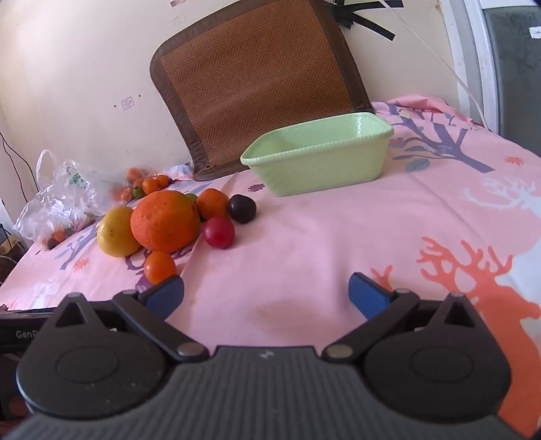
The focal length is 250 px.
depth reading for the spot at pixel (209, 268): 21.1 cm
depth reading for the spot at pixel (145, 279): 22.6 cm
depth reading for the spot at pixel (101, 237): 25.2 cm
